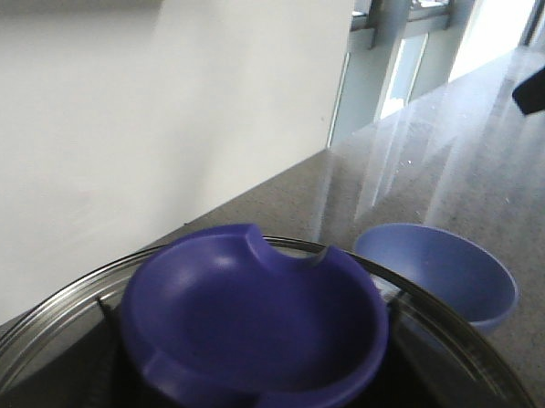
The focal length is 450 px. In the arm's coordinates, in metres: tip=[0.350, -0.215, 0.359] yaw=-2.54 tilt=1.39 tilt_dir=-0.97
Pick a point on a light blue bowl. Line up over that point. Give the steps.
Light blue bowl: pixel (442, 262)
Where the gripper would land: (251, 328)
Gap right in the picture ~ 0.227 m
Gap up in the picture ~ 0.308 m
Picture right, in the arm's axes = (cos(yaw), sin(yaw)) = (cos(-2.54), sin(-2.54)) = (-0.824, -0.566)
Picture up, in the arm's axes = (-sin(yaw), cos(yaw)) = (0.566, -0.824)
Move = gap right * picture right + gap up * picture up = 0.227 * (-0.824, -0.566) + 0.308 * (0.566, -0.824) = (-0.013, -0.382) m
Target = tip + move = (0.350, -0.215) + (-0.013, -0.382) = (0.337, -0.597) m
Distance to move = sqrt((-0.013)**2 + (-0.382)**2) = 0.382 m
Lined up before the move (within 0.02 m)? 0.382 >= 0.02, so no
